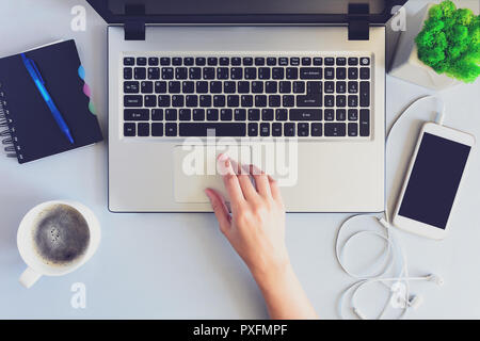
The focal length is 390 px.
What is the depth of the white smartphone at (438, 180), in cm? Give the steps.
Edge pixels: (449, 127), (416, 234)
Real span across the line of sight ≈ 21.1 cm
Apparent span = sqrt((449 - 416)^2 + (234 - 127)^2) = 112 px
Distance from the camera = focal length * real span / apparent span = 390 * 21.1 / 112 = 73.5 cm
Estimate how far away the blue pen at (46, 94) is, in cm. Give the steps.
Edge pixels: (23, 53), (73, 143)
Real span across the line of sight ≈ 19.1 cm
Apparent span = sqrt((73 - 23)^2 + (143 - 53)^2) = 103 px
Distance from the camera = focal length * real span / apparent span = 390 * 19.1 / 103 = 72.3 cm
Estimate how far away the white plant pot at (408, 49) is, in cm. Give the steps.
Edge pixels: (433, 2), (433, 89)
Real span across the line of sight ≈ 15.2 cm
Apparent span = 89 - 2 = 87 px
Distance from the camera = focal length * real span / apparent span = 390 * 15.2 / 87 = 68.1 cm
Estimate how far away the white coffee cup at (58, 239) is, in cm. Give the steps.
Edge pixels: (58, 200), (58, 276)
Real span across the line of sight ≈ 13.1 cm
Apparent span = 276 - 200 = 76 px
Distance from the camera = focal length * real span / apparent span = 390 * 13.1 / 76 = 67.2 cm
